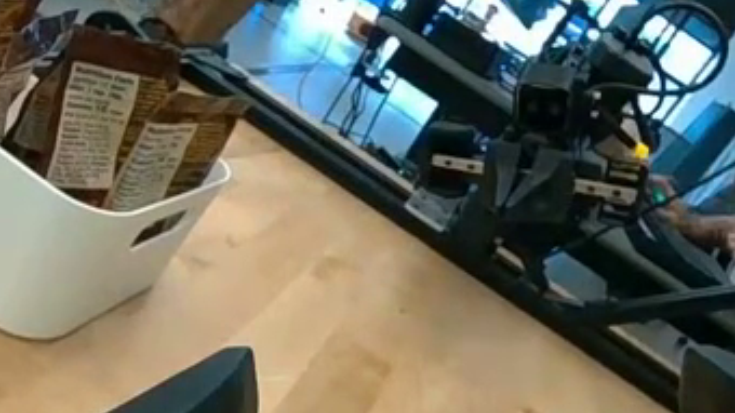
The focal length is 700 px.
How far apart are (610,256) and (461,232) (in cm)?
38.5

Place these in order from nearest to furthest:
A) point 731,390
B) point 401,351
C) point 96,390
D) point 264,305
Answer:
point 731,390 → point 96,390 → point 264,305 → point 401,351

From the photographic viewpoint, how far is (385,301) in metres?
0.56

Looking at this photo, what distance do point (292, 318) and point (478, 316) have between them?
236 mm

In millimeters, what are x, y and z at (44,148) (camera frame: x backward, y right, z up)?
(-341, -153, 27)

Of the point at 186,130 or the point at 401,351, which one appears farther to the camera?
the point at 401,351

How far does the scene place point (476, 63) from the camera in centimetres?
115.9

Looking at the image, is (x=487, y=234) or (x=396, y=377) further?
(x=487, y=234)

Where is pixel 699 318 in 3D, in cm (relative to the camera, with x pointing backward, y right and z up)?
(-80.4, 39.4, -13.3)

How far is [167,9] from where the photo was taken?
2.77 m

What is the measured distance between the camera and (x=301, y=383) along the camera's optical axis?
1.312ft

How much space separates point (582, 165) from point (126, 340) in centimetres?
36.7

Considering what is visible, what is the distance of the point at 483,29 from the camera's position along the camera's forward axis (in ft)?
3.81

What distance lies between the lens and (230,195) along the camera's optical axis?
567 millimetres

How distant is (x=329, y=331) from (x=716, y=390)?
1.278 ft

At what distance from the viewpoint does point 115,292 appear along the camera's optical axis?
367mm

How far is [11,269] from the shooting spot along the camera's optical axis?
305 mm

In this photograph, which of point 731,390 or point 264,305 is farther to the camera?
point 264,305

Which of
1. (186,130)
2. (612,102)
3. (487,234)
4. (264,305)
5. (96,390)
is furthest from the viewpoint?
(487,234)

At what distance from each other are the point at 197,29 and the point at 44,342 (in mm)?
2590

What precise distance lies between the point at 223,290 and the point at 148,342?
86 millimetres

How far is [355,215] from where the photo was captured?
2.243 feet

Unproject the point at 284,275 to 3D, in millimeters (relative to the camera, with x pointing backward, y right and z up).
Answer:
(-501, -59, -50)
